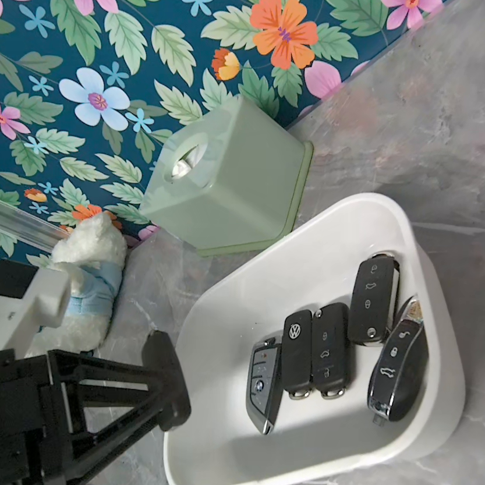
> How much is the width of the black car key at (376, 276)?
3.2 cm
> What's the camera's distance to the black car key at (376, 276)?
28.8 cm
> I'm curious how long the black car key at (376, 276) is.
6.4 cm
